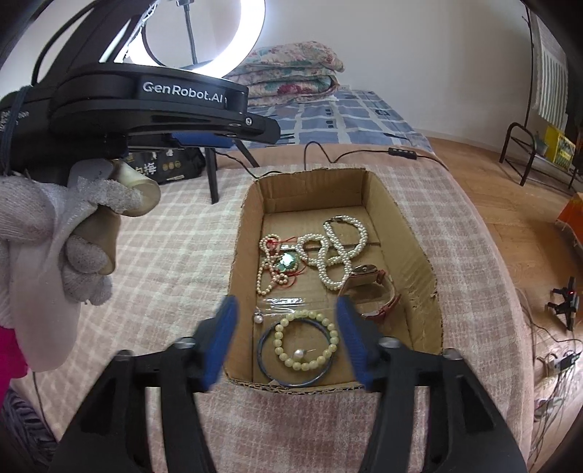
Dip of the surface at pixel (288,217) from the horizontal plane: 3°
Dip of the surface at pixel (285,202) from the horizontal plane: 76°
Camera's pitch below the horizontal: 45°
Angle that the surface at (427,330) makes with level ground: 88°
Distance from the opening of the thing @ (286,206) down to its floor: 5.4 centimetres
